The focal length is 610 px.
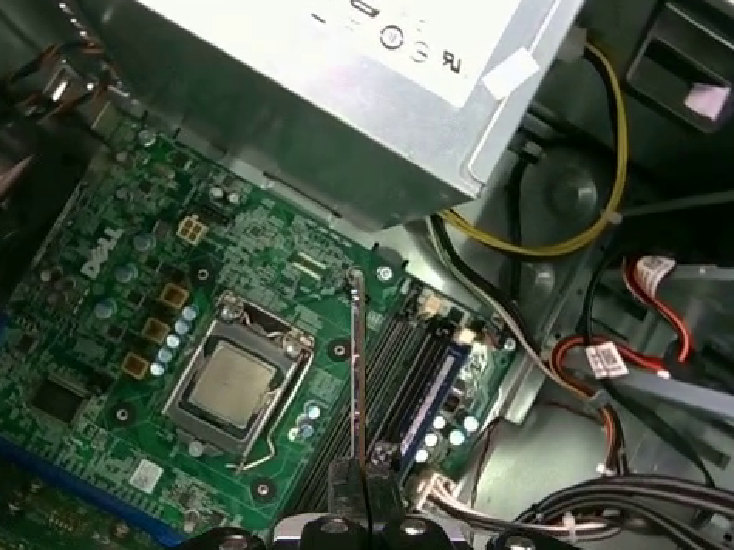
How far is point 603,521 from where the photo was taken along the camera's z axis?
262 mm

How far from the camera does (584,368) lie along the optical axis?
28.2 cm

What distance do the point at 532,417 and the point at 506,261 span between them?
0.08 metres

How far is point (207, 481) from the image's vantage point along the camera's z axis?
0.946 feet

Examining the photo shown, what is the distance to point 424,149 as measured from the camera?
0.528 ft

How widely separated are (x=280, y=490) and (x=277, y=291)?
9.5 cm

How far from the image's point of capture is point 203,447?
284mm

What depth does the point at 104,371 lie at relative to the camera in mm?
280

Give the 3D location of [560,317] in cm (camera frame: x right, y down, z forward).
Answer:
(10.1, 2.2, 32.8)

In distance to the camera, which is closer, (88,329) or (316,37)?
(316,37)

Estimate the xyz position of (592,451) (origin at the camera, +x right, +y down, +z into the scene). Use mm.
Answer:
(120, 95, 340)

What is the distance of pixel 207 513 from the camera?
288mm

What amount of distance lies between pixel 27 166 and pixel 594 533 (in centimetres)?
26.1

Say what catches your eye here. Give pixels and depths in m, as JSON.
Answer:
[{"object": "processor socket", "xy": [229, 383], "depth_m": 0.284}, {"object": "grey power supply", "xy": [312, 37], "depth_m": 0.155}]

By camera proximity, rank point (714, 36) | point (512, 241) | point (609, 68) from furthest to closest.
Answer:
point (512, 241) > point (609, 68) > point (714, 36)

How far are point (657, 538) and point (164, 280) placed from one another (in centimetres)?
29.5

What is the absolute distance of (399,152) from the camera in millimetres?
160

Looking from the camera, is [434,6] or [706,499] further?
[706,499]
